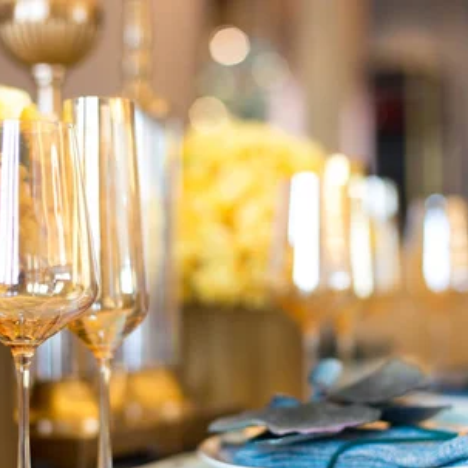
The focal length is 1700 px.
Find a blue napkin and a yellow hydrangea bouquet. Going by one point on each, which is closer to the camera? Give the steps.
Blue napkin: pixel (374, 451), depth: about 101.6 cm
Yellow hydrangea bouquet: pixel (234, 209), depth: about 169.8 cm
Comparison: 101.6 < 169.8
Answer: blue napkin
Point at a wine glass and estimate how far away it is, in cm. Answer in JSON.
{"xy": [22, 278], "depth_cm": 90.2}
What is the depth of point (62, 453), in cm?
121.1
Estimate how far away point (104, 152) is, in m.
1.049
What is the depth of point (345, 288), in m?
1.452
